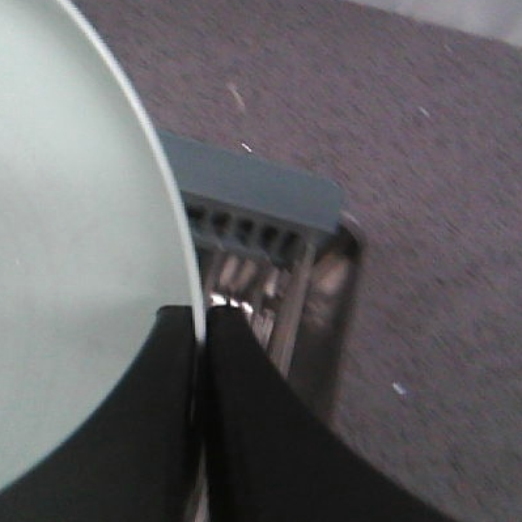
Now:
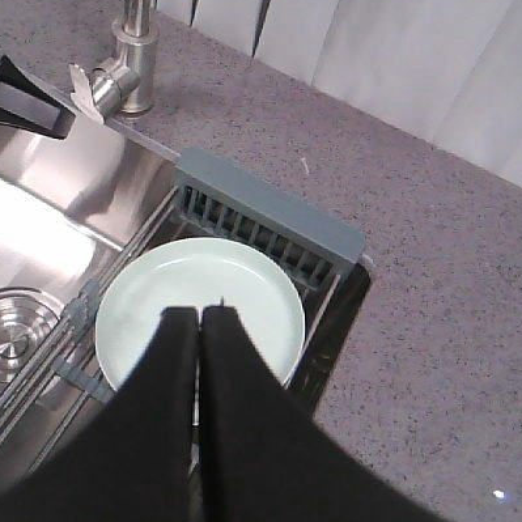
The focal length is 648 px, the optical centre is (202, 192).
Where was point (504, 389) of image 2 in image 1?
out of view
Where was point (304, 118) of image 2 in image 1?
[221, 19]
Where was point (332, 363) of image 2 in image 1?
[336, 398]
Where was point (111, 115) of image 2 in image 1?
out of view
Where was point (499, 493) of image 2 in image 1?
out of view
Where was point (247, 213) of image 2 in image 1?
hidden
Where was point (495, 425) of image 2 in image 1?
out of view
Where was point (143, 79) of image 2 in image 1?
out of view
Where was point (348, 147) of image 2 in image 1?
[292, 49]
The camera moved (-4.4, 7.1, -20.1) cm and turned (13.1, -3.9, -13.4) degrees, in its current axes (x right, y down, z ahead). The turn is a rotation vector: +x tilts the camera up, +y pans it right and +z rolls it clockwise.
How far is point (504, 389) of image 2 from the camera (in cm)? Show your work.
Same point in image 1: out of view, so can't triangulate
Estimated depth ≈ 51.4 cm
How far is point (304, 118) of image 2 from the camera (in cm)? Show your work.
Same point in image 1: (221, 19)
Lens distortion: small
With the camera's turn undone = (221, 19) rotated by (-13.1, 3.9, 13.4) degrees = (285, 183)
Parallax in y = 183 − 118 = 65 px
Pixels from centre = 183 − 192 = -9 px
Depth = (focal length × move down − pixels from centre × move ahead) / parallax = (648 × 7.1 − (-9) × (-20.1)) / 65 = (4600.8 − 180.9) / 65 = 4419.9 / 65 = 68.0 cm
